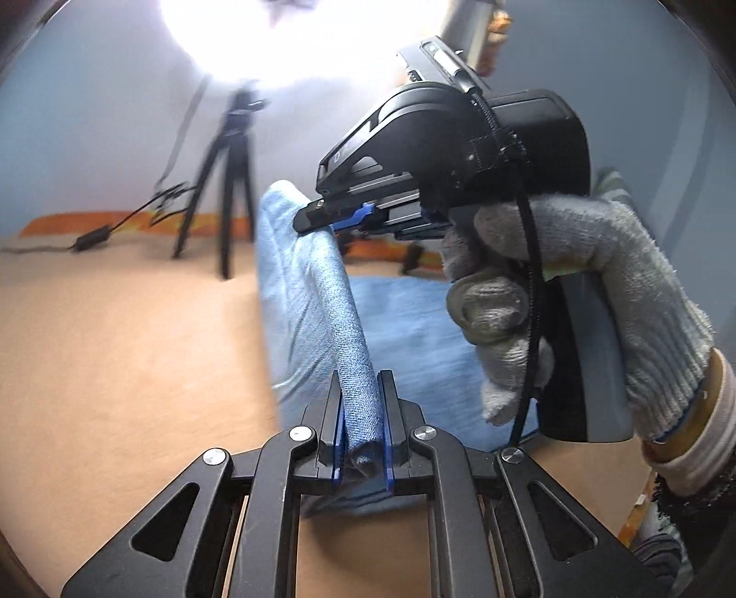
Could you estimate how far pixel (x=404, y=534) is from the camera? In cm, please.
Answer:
13.5cm from the camera.
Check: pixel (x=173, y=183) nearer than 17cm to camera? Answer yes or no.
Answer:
No.
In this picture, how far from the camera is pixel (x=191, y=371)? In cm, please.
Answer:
17.5cm or so.
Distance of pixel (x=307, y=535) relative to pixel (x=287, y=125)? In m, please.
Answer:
About 0.432m.
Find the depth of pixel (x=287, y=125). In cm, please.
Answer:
31.6cm, roughly.
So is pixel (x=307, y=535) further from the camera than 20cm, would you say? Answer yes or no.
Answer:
No.
